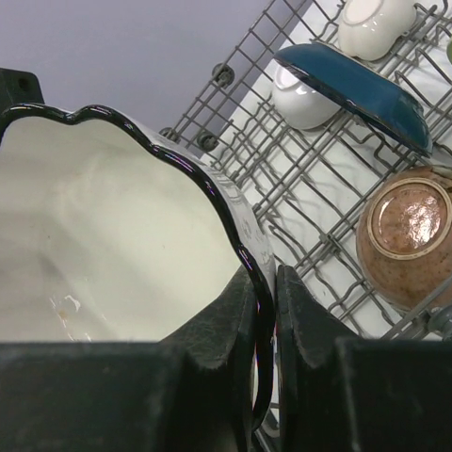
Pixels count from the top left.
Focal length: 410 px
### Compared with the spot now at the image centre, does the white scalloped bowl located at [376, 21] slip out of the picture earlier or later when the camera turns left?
earlier

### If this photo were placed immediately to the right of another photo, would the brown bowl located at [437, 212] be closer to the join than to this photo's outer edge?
no

